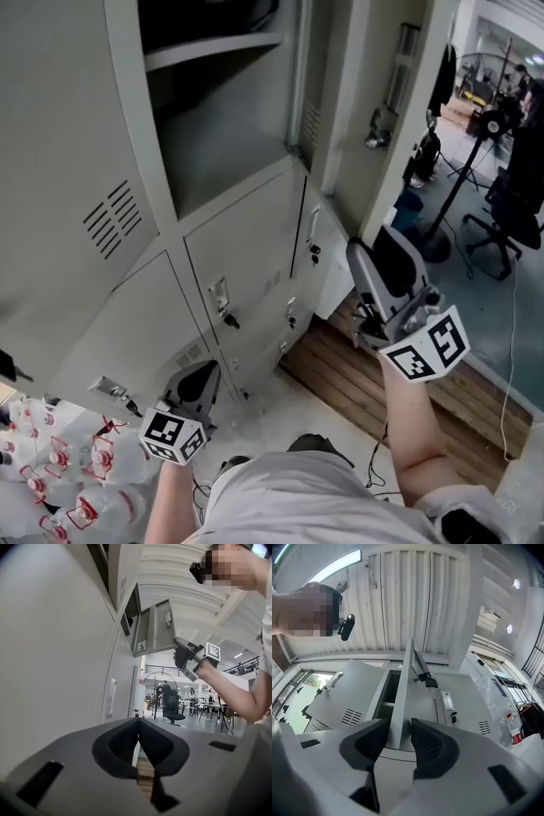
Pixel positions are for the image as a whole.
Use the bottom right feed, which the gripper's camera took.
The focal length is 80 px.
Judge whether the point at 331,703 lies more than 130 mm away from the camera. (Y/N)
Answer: Y.
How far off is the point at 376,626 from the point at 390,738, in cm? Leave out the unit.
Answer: 163.5
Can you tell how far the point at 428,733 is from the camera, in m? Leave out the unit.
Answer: 0.075
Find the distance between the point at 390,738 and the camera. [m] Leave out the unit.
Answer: 0.094
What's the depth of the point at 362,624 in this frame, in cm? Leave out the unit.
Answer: 118.0
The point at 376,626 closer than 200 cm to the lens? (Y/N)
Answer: Y.
